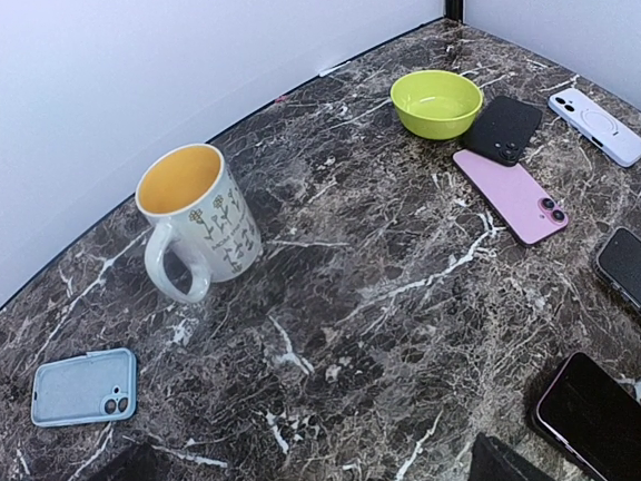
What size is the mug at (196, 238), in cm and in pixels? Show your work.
True size ≈ 13.3 cm
Edges: (158, 160), (218, 281)
Size in pixels = √((218 - 158)² + (281 - 160)²) = 135 px
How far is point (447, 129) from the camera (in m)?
0.40
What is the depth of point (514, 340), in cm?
29.8
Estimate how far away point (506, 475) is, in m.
0.07
